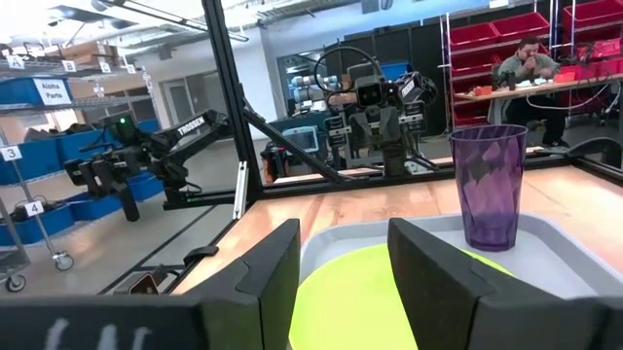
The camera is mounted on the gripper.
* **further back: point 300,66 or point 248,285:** point 300,66
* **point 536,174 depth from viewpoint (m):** 0.65
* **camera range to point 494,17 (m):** 4.15
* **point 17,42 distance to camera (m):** 3.61
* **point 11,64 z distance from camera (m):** 2.50
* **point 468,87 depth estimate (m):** 4.20
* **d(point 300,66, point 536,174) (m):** 4.75
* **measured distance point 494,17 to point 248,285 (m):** 5.21
